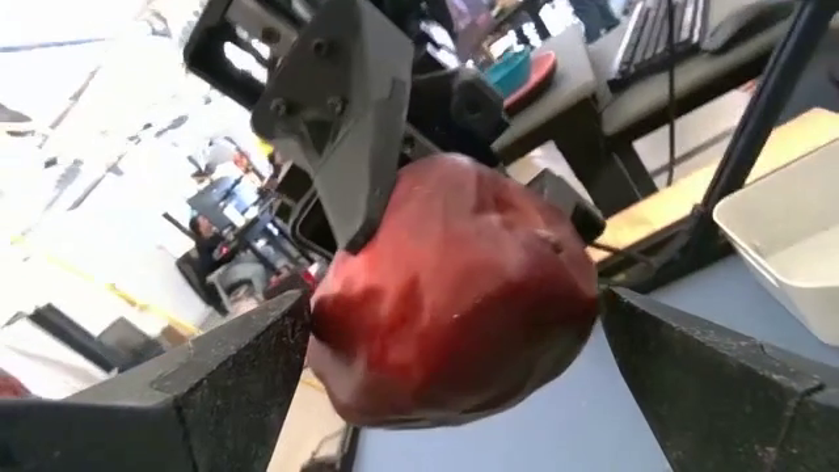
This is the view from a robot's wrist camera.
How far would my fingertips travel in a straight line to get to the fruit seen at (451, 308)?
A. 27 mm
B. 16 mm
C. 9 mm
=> A
